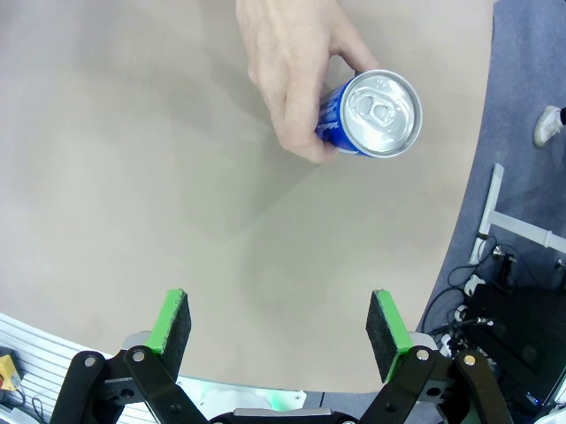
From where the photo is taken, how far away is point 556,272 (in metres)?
1.556

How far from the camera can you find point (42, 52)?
241 millimetres

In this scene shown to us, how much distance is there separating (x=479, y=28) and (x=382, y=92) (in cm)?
28.0

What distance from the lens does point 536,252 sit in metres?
1.469

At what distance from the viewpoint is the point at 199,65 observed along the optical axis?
27.4 cm

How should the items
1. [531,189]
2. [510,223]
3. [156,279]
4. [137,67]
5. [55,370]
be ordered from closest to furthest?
[137,67], [156,279], [55,370], [510,223], [531,189]

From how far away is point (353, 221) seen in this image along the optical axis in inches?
12.88

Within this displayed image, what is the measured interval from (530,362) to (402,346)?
1330mm

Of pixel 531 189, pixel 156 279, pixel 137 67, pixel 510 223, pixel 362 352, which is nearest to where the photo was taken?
pixel 137 67

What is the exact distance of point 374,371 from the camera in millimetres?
379

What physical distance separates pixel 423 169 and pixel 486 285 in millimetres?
1326

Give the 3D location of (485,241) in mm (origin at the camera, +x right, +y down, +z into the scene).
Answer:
(996, 117, 1365)

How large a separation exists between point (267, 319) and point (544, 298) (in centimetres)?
168.1

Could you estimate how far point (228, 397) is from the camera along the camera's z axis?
48.7 centimetres

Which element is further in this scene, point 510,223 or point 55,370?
point 510,223

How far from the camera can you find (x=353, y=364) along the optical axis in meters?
0.371

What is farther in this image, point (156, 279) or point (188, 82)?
point (156, 279)

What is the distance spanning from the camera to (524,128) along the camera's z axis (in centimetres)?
129.5

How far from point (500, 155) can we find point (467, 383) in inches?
64.32

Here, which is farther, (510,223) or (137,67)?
(510,223)

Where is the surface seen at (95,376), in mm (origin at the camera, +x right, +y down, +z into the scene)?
(-56, 47, 74)

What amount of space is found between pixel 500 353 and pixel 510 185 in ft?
2.766

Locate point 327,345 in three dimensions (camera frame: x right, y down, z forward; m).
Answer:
(0.052, 0.153, 0.358)
